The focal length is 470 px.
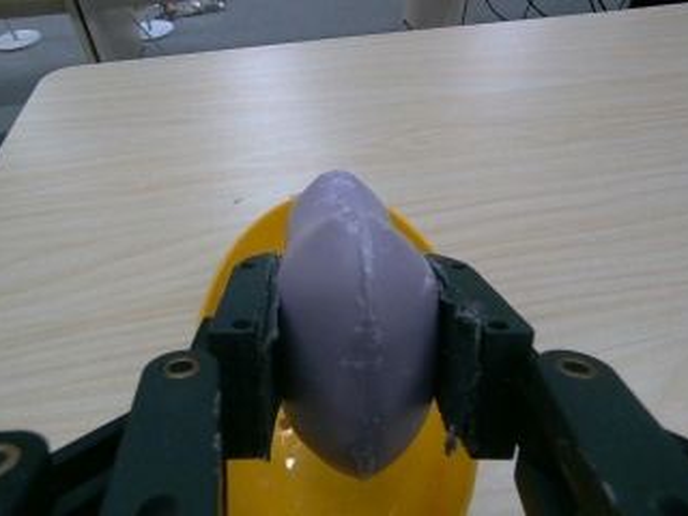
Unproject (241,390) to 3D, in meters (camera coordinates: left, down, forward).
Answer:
(0.016, 0.021, 0.073)

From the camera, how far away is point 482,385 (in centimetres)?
7.5

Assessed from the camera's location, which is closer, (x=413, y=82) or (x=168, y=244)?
(x=168, y=244)

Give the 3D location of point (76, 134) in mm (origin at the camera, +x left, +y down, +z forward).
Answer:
(178, -82, 298)

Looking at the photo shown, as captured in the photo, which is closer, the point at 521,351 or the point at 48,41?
the point at 521,351

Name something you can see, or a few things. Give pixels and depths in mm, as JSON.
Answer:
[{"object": "yellow dish", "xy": [330, 484], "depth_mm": 150}]

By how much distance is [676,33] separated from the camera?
419 mm

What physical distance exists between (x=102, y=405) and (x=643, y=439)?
17.3cm

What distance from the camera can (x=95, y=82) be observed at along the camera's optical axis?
1.149 ft

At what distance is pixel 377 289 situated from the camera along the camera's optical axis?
0.253 feet

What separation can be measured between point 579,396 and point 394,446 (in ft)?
0.107

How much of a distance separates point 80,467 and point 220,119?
284mm

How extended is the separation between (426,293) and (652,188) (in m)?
0.244

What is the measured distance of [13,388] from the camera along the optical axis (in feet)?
0.567

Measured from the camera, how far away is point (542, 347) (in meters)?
0.192

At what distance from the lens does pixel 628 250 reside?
0.765ft

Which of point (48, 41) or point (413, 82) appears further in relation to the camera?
point (48, 41)

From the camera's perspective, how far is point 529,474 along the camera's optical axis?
7.0 centimetres
